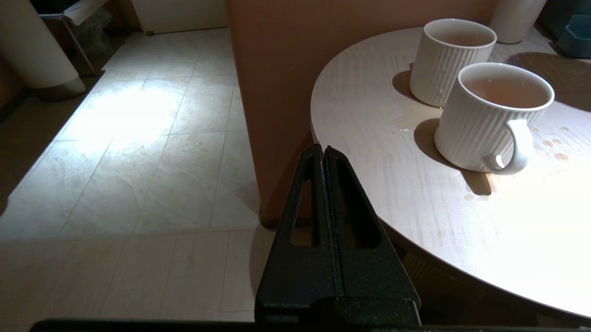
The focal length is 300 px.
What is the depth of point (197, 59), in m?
2.20
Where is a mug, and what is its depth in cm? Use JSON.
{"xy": [494, 117], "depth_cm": 28.7}
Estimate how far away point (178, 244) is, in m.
1.17
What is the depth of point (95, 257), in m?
1.15
